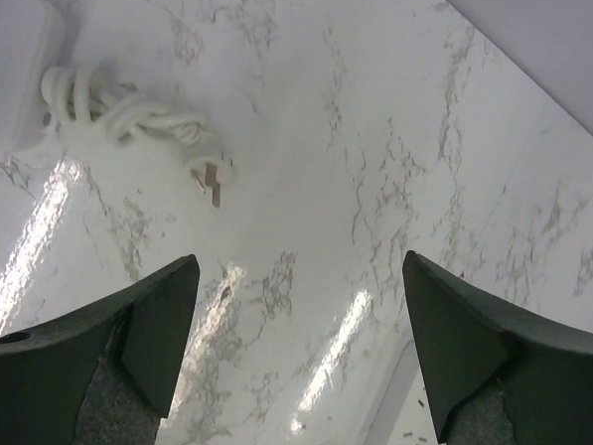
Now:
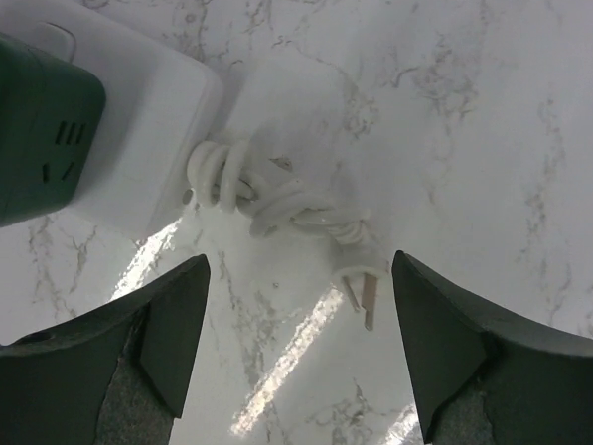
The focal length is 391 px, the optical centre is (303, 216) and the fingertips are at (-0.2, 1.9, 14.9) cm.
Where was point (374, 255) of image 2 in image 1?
[211, 148]
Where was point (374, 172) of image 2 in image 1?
[207, 90]
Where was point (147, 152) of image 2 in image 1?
out of view
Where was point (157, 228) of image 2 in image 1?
[22, 146]
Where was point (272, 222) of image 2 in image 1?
[124, 128]
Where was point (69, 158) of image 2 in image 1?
out of view
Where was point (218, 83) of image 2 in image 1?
[58, 17]
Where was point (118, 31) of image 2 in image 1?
out of view
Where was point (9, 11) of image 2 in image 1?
out of view
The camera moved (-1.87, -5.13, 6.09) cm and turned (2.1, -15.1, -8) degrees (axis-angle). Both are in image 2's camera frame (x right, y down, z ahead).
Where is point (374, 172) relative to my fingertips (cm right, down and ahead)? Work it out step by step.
Match in image 1: (207, 90)
Lens distortion: small
Corrected for the turn = (207, 90) rotated by (-2.1, 15.1, 8) degrees = (329, 104)
Shift in y = 104 - 172 = -68 px
Pixels from centre = 104 - 216 = -112 px
Depth = (focal length · move down - pixels from centre · move ahead) / shift = (391 · (-5.13) - (-112) · 6.09) / (-68) = (-2005.83 - (-682.08)) / (-68) = -1323.75 / (-68) = 19.5 cm
Right of the camera = (x - centre x) · depth / focal length = (374 - 303) · 19.5 / 391 = 3.5 cm
Down from the camera = (y - centre y) · depth / focal length = (172 - 216) · 19.5 / 391 = -2.2 cm
From the fingertips = (right, down, depth) - fingertips = (3.5, -2.2, 19.5) - (-0.2, 1.9, 14.9) = (3.7, -4.1, 4.6) cm
Between the fingers? no
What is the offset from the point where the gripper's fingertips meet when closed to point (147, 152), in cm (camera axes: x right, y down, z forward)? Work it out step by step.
Match in image 1: out of view, so can't triangulate
Estimated depth ≈ 15.8 cm
Right of the camera = (x - centre x) · depth / focal length = (147 - 303) · 15.8 / 391 = -6.3 cm
Down from the camera = (y - centre y) · depth / focal length = (152 - 216) · 15.8 / 391 = -2.6 cm
From the fingertips = (right, down, depth) - fingertips = (-6.3, -2.6, 15.8) - (-0.2, 1.9, 14.9) = (-6.1, -4.5, 0.9) cm
Between the fingers? no
